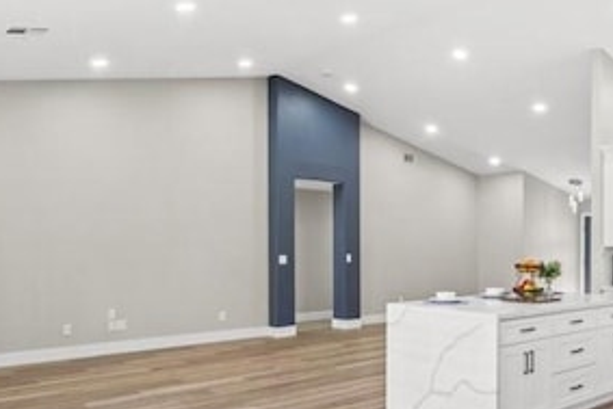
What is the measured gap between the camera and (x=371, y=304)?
10.2m

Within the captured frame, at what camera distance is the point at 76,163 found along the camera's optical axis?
7.61 m

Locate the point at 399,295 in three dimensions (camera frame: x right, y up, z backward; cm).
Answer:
(162, -156, -1073)

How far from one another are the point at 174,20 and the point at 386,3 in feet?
6.20

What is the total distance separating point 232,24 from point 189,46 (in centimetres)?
74

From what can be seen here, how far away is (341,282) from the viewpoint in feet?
32.2

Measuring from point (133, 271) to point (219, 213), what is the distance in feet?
4.29

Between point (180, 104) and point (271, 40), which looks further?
point (180, 104)

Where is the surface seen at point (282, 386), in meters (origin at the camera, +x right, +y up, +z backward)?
(-0.19, -1.62, -5.65)

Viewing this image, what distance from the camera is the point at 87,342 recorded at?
7538mm

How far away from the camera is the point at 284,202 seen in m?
8.86

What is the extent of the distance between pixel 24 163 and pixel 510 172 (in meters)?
8.02

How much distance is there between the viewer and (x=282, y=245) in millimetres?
8827

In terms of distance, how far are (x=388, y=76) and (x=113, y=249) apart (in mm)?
3971

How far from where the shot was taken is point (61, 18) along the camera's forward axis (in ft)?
18.2

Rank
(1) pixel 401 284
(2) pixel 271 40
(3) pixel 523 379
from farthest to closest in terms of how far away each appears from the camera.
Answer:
(1) pixel 401 284 → (2) pixel 271 40 → (3) pixel 523 379

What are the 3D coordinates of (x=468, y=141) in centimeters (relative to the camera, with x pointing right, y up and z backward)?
(266, 101, -1020)

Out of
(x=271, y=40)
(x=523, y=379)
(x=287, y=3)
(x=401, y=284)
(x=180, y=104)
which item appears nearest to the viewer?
(x=523, y=379)

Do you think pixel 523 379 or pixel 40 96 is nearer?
pixel 523 379

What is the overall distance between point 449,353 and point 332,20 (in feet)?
12.4

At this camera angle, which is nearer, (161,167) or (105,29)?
(105,29)

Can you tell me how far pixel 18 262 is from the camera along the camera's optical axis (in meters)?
7.23

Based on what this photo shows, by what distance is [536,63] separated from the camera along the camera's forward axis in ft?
23.1
